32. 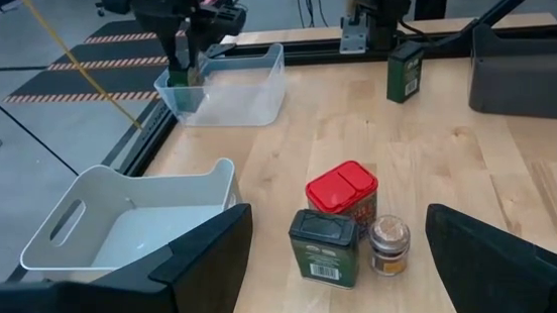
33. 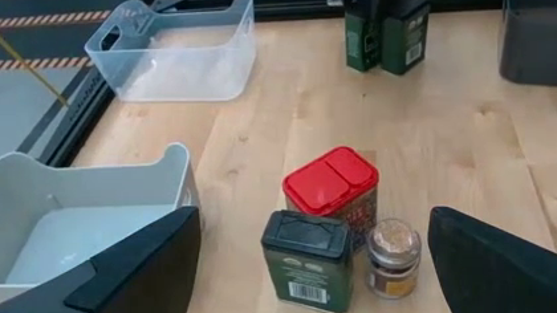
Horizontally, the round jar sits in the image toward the right.
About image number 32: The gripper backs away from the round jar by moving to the left.
